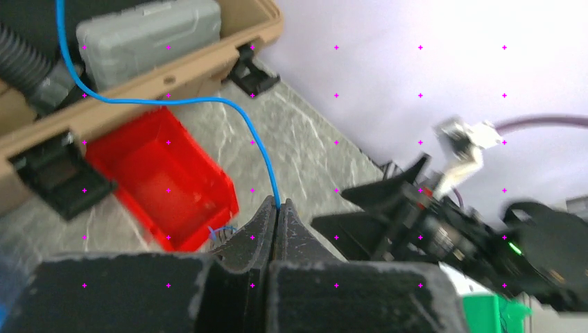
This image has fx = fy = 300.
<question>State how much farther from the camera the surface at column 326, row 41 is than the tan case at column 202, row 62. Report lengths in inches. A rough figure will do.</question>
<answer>It's 9 inches deeper.</answer>
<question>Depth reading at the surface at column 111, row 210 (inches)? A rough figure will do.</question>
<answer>I'd say 16 inches.</answer>
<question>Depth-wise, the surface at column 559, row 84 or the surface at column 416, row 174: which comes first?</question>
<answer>The surface at column 416, row 174, by the look of it.</answer>
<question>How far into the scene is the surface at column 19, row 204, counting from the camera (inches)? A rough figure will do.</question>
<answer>Somewhere near 14 inches.</answer>
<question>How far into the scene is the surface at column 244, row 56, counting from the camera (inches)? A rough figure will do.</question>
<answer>Roughly 16 inches from the viewpoint.</answer>
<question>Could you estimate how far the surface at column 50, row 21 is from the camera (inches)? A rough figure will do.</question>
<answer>That's 14 inches.</answer>
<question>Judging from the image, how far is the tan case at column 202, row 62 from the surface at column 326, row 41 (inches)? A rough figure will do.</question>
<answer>It comes to 12 inches.</answer>
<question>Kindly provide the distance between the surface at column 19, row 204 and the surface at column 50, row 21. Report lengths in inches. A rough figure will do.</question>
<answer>They're about 9 inches apart.</answer>
